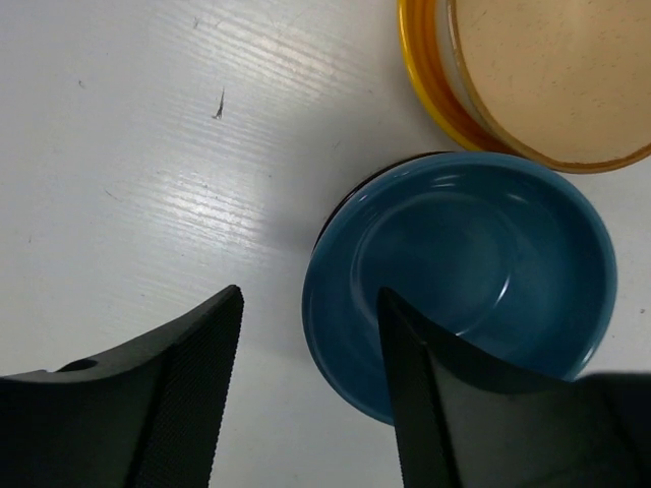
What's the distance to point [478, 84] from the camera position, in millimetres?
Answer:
180 millimetres.
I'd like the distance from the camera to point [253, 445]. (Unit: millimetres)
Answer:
272 millimetres.
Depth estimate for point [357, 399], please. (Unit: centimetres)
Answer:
16.4 centimetres.
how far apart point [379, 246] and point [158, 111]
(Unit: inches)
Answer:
5.2 inches.
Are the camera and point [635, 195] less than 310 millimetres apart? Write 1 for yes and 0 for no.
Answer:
1
